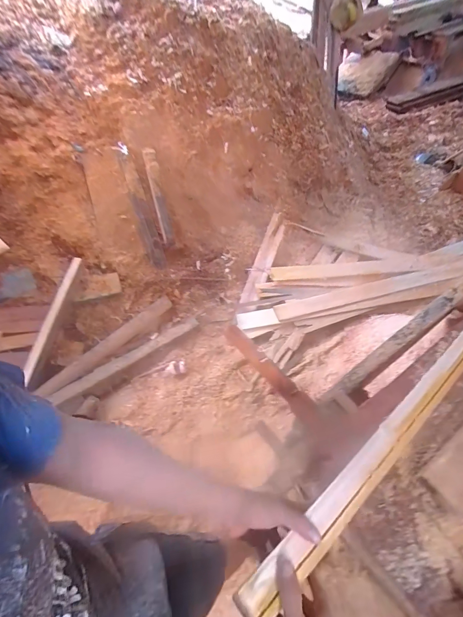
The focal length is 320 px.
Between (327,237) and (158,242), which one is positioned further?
(327,237)

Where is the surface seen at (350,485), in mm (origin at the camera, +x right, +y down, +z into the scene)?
(175, 259, 461)

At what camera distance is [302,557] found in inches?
15.62

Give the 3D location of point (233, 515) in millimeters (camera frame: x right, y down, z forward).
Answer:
(3, 276, 420)

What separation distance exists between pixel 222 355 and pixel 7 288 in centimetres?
115.6

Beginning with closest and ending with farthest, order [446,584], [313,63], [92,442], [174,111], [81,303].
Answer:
[92,442] → [446,584] → [81,303] → [174,111] → [313,63]

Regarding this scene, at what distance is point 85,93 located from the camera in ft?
5.854

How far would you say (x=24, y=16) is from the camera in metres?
1.806

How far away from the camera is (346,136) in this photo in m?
2.081

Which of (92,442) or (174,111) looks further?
(174,111)

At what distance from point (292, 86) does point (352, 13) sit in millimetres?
625

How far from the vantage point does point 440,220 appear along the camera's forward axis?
2.109m

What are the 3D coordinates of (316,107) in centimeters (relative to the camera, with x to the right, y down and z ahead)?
(54.0, -127.8, 200.4)

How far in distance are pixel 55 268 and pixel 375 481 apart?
1.718 meters

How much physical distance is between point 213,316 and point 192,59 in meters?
1.463

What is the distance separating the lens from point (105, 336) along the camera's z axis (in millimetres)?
1607

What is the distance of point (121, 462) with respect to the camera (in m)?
0.405

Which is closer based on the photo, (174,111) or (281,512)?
(281,512)

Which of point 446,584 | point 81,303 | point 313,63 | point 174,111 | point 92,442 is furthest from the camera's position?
point 313,63

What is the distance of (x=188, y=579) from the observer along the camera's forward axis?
0.635m

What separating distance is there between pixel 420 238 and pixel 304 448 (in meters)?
1.792

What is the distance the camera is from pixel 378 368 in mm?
974

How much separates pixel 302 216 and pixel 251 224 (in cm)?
34.1
